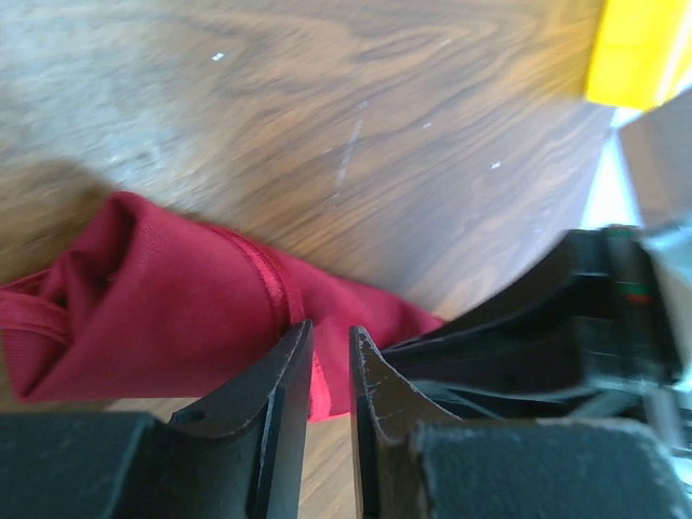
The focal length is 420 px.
[request] Point x=399, y=273 is how far from point x=81, y=199? (in millimetres)
[reply] about 169 mm
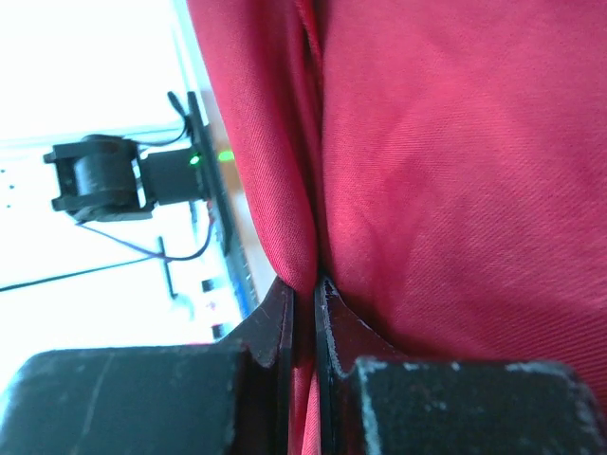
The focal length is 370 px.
[request] Point x=553, y=44 is how far from point x=255, y=100? (in millimetres)
[reply] about 83 mm
